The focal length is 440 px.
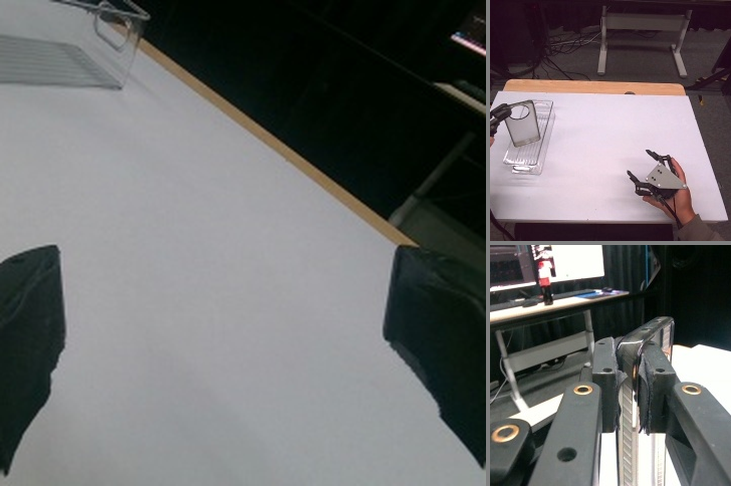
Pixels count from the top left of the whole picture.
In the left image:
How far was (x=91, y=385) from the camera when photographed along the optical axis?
0.583ft

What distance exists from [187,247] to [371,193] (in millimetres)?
1622

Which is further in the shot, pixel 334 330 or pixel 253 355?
pixel 334 330

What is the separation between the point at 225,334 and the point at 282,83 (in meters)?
1.474

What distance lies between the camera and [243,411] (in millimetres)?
206

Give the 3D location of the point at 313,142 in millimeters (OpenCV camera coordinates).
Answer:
(257, -378, 1709)

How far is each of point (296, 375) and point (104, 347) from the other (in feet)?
0.345

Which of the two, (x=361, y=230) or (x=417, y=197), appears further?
(x=417, y=197)

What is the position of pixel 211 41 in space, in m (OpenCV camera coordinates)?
(-0.110, -0.689, 1.499)

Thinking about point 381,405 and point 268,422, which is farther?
point 381,405

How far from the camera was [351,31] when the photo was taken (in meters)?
1.518

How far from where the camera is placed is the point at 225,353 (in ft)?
0.751

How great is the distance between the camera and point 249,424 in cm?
20.3

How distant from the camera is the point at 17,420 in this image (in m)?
0.067

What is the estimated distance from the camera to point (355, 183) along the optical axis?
1.804 meters

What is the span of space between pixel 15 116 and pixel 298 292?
239 mm

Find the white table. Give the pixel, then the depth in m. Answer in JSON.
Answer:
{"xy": [162, 264], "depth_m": 0.258}

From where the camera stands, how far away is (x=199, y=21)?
1466 millimetres
